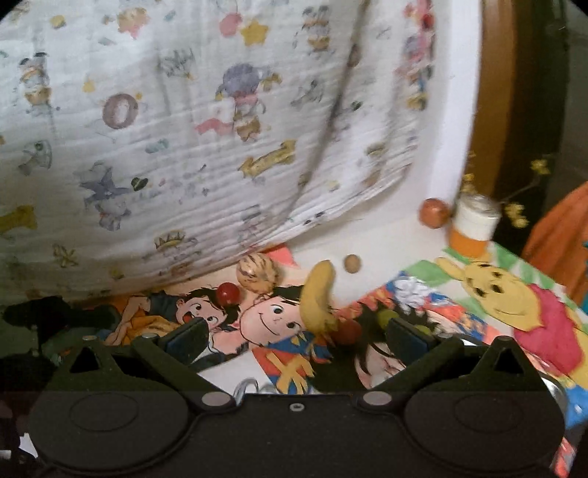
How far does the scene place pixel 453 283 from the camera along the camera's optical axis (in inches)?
14.83

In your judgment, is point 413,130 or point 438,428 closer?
point 438,428

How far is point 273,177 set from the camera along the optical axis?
0.31 meters

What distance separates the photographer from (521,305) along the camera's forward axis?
0.33 meters

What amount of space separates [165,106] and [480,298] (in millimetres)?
474

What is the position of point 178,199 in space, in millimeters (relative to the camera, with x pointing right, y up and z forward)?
(-123, 56, 265)

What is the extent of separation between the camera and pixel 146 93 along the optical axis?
7.45 inches

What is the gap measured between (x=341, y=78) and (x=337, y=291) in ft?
0.90

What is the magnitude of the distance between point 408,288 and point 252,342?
227mm

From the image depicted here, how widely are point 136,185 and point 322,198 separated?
247 millimetres

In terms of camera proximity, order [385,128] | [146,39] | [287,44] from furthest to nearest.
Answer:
[385,128] > [287,44] > [146,39]

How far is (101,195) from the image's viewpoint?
21.8 centimetres

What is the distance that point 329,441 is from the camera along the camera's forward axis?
0.04 m

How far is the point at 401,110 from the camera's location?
0.36m

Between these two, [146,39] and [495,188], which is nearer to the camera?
[146,39]

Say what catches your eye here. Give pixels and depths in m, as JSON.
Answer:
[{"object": "yellow bear", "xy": [495, 294], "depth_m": 0.357}, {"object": "white tabletop", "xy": [385, 239], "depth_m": 0.475}, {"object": "small tan ball", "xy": [351, 263], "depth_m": 0.387}]

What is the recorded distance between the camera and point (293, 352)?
0.27 meters

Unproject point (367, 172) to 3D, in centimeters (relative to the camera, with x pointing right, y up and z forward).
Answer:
(10.3, 11.8, 38.1)
